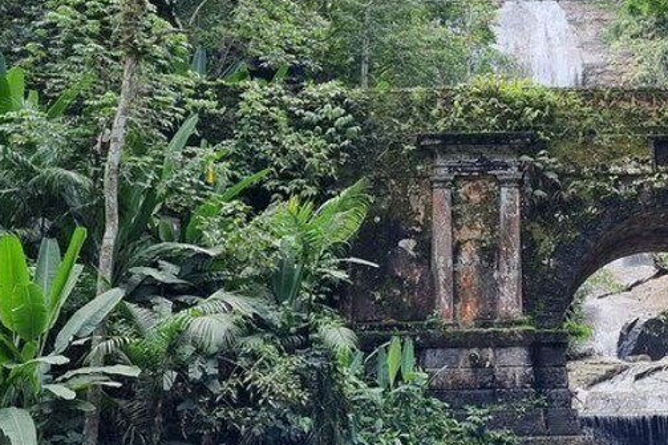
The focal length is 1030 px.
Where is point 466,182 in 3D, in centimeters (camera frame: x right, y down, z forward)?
(190, -57, 1464)

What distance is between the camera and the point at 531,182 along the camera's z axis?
14.6m

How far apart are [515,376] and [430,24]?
35.3 ft

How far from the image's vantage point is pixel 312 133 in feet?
49.4

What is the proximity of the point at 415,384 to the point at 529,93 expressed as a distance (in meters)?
4.93

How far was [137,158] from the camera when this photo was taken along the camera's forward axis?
9744mm

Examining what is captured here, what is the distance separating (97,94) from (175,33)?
1.03 metres

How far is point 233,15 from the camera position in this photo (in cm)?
1733

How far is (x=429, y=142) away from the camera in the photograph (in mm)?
14647

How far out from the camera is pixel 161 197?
10118 mm

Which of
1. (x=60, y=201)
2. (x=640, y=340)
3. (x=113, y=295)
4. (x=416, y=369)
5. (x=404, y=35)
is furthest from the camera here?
(x=640, y=340)

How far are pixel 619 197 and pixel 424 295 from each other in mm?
3125

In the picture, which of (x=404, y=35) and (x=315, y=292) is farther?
(x=404, y=35)

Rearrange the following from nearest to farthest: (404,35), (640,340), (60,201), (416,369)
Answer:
(60,201) < (416,369) < (404,35) < (640,340)

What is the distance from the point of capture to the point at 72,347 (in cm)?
923

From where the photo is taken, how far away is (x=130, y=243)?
10.1 metres

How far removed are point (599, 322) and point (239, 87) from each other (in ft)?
52.3

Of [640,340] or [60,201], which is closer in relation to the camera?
[60,201]

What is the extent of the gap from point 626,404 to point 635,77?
1629 centimetres

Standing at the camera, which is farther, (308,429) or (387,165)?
(387,165)

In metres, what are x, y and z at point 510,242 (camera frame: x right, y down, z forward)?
(2.48, 0.28, 14.31)

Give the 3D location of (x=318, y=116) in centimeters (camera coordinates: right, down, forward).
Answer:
(-23, -156, 1515)

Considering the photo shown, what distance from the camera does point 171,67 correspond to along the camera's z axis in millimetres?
12200
